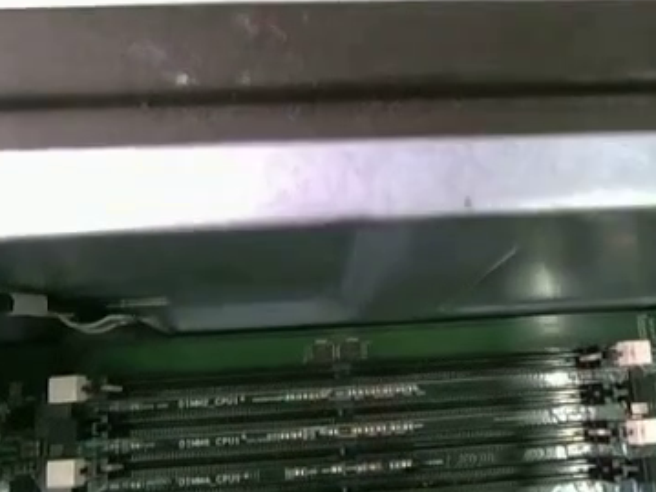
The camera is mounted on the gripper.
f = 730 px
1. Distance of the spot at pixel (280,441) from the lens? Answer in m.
0.195 meters
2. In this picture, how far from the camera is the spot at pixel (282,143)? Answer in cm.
5.8 centimeters
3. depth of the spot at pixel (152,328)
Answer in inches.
7.8 inches
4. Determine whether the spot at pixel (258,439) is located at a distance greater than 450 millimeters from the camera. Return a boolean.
false
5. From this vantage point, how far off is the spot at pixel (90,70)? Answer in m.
0.057 meters
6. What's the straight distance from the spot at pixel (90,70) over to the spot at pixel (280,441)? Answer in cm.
15.3 centimeters
